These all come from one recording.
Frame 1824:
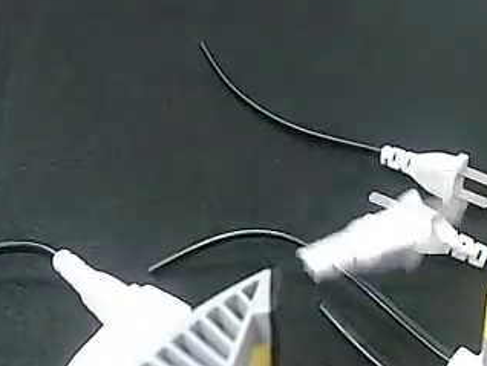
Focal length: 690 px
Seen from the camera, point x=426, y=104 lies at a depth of 361 mm.
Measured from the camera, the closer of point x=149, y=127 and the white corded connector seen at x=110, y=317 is the white corded connector seen at x=110, y=317.
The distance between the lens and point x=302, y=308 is 271 mm.
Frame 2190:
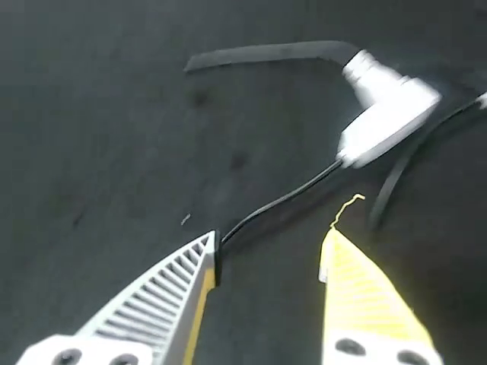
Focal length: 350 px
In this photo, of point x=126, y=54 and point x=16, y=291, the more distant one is point x=126, y=54.
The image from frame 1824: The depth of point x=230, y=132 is 345 mm.
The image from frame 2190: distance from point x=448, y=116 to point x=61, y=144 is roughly 256 mm
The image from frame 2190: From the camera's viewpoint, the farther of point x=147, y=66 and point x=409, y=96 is point x=147, y=66.
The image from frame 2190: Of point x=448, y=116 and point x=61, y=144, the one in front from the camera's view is point x=448, y=116.
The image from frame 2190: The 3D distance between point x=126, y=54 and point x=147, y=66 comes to 22 mm.
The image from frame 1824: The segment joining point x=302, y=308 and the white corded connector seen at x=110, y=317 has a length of 74 mm.
